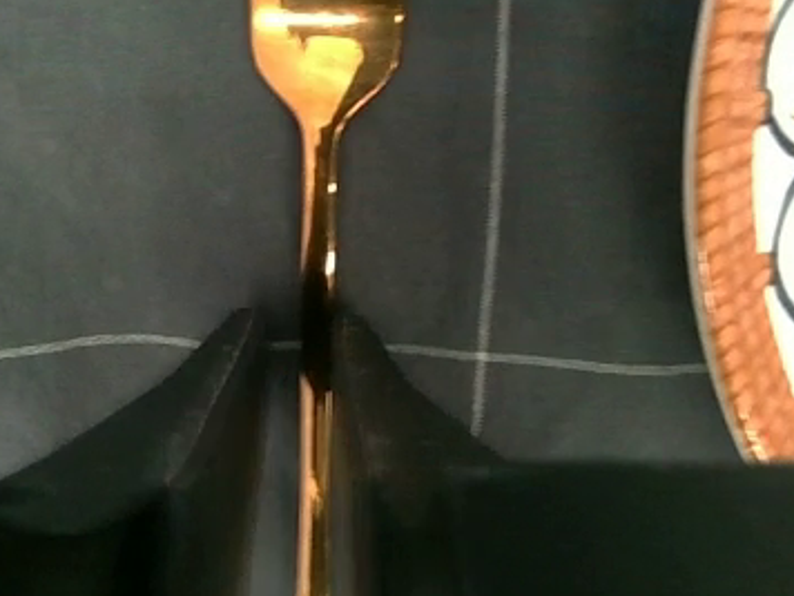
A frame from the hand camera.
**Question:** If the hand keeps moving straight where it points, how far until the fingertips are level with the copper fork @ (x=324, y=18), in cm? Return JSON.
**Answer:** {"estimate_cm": 2.3}

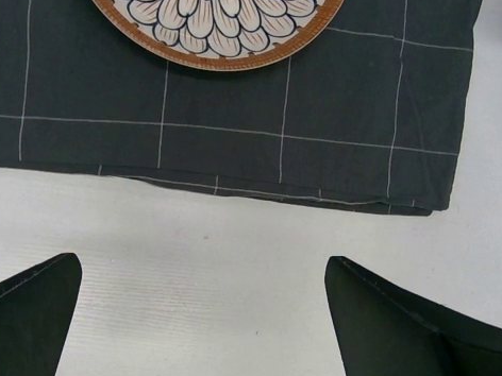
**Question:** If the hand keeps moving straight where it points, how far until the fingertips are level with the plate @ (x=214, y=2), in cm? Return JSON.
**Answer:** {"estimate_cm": 23.1}

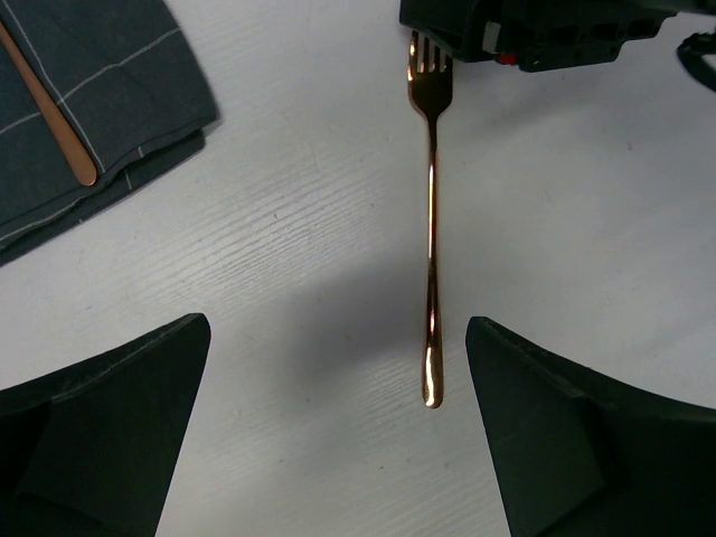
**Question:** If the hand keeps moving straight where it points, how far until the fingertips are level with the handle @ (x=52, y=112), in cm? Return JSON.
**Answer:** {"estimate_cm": 11.7}

